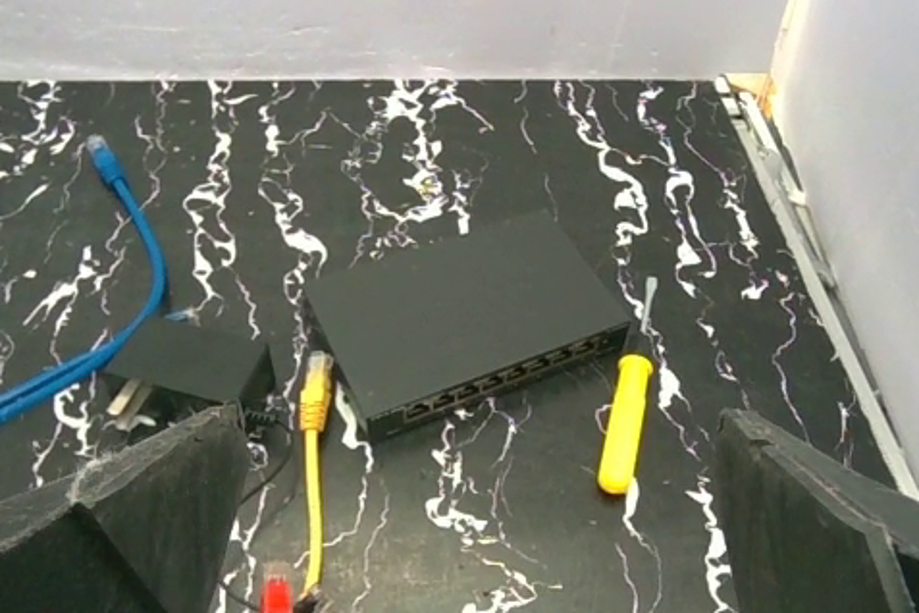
Input: If the camera swivels sideways, in which direction, right or left, is the small black block seen at (191,367) lost before it is ever centred?
Output: Right
Input: Measuring the gap starting at the gripper and ending at the small black block seen at (191,367), which direction would the ruler point, from the camera's view, right or left?
Output: Left
